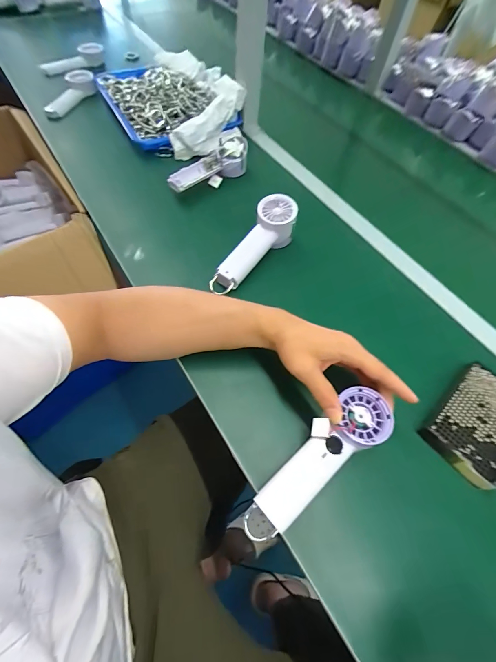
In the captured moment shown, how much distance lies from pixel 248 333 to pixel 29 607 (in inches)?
12.39

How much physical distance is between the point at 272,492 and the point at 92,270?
493mm

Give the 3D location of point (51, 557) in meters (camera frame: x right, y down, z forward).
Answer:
(-0.186, 0.214, 0.286)

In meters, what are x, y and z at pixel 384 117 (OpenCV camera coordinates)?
(0.408, -0.636, 0.902)

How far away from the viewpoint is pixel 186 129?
2.008 feet

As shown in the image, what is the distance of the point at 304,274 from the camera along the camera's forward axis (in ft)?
1.769

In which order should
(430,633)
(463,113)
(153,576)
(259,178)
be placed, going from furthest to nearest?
1. (463,113)
2. (259,178)
3. (153,576)
4. (430,633)

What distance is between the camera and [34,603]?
0.261 meters

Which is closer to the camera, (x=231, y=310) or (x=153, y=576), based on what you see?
(x=231, y=310)

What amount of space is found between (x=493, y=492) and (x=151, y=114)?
35.90 inches

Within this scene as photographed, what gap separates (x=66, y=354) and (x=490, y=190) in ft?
3.307

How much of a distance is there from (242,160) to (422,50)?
695 millimetres

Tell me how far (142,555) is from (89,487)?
0.455 ft

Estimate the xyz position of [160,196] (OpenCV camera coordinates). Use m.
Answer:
(-0.216, -0.333, 0.746)

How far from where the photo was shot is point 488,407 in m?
0.392

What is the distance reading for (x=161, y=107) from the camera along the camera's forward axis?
65.5 cm

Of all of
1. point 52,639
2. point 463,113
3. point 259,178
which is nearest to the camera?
point 52,639

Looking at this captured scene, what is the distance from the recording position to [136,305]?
1.203 feet

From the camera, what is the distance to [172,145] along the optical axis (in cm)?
63.5

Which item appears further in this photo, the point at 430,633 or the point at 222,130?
the point at 222,130

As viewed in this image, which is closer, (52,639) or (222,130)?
(52,639)

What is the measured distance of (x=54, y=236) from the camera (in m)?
0.532

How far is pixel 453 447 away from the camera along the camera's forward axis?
362 millimetres
